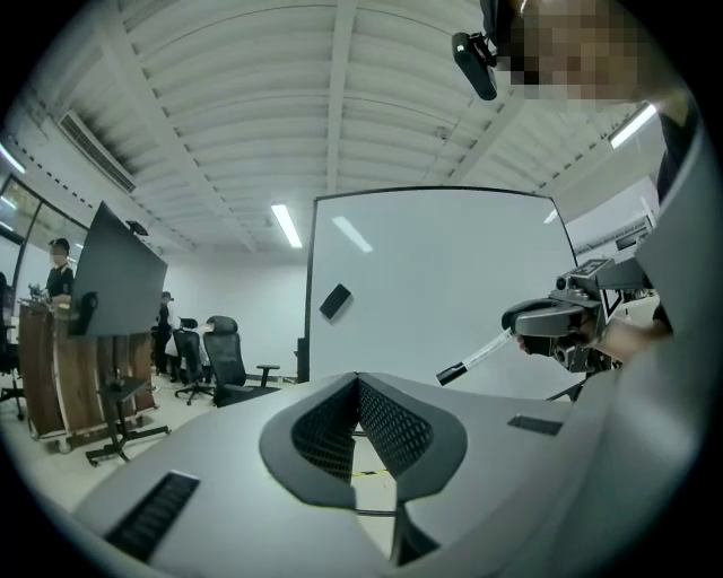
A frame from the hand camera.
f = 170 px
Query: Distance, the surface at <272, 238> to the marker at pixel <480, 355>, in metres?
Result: 4.028
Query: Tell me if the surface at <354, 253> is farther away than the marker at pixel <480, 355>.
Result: yes
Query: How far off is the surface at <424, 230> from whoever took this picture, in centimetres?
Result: 58.5
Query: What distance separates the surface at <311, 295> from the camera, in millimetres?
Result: 589
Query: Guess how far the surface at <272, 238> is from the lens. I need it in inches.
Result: 136.1
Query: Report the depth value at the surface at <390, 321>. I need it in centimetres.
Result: 53.3
